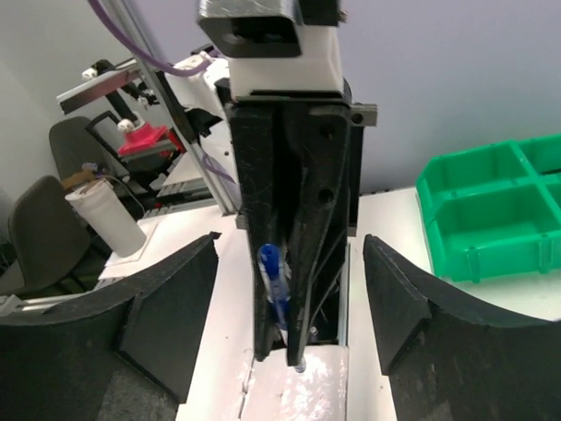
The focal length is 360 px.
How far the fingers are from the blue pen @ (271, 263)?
0.5 in
